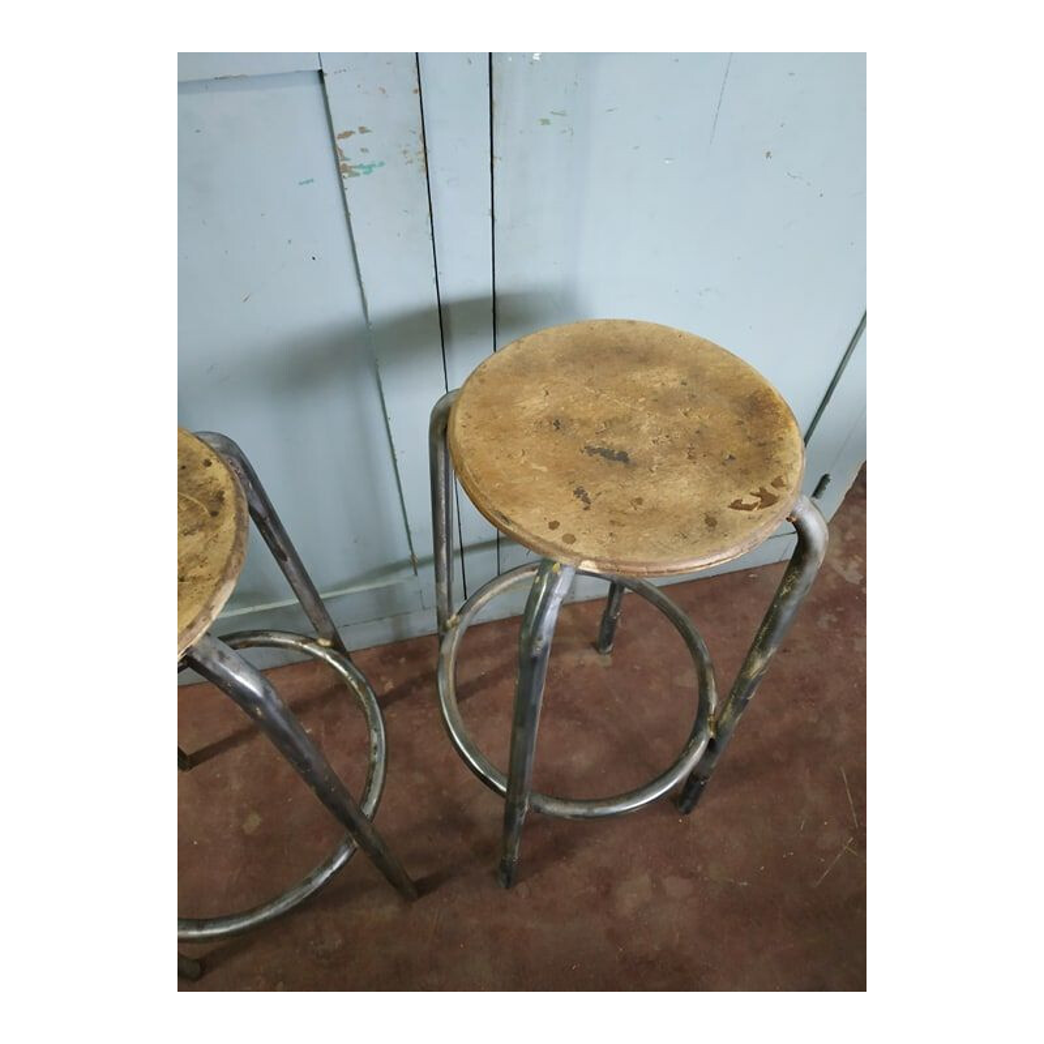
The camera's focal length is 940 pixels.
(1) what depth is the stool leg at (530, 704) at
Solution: About 94.0 cm
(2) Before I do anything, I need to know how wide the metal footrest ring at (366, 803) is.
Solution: About 34.6 cm
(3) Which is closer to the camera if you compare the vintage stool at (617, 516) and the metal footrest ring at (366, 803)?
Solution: The vintage stool
